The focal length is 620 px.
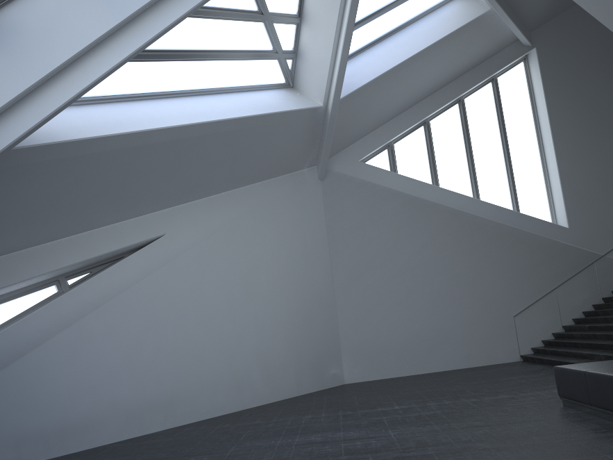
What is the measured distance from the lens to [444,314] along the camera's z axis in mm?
17352

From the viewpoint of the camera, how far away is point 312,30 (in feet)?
47.0

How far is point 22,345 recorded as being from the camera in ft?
30.0

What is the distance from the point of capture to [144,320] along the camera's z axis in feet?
36.4

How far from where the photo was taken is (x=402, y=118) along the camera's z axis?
18.2 m

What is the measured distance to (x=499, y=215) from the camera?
18.3 metres

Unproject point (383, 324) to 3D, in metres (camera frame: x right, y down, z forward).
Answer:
(2.11, 2.58, 16.88)

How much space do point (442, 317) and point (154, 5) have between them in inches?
463

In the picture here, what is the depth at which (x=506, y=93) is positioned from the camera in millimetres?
19915

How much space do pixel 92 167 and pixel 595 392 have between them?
8.05m

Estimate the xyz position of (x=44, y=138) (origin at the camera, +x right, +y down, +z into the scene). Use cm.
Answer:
(-387, -135, 904)

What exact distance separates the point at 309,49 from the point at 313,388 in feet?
26.8

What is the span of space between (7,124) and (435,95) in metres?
13.4

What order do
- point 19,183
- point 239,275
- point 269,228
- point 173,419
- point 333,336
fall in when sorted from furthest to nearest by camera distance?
point 333,336
point 269,228
point 239,275
point 173,419
point 19,183

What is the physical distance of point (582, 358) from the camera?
1423 cm

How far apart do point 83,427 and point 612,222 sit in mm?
16452

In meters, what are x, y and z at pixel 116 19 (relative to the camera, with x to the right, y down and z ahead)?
(-2.65, -2.93, 8.55)

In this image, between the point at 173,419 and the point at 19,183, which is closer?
the point at 19,183

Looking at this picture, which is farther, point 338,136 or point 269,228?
point 338,136

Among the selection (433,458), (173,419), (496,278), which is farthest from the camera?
(496,278)

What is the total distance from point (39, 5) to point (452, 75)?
43.4 ft

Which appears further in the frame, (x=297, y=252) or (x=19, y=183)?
(x=297, y=252)

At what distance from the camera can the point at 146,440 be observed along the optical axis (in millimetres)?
9909
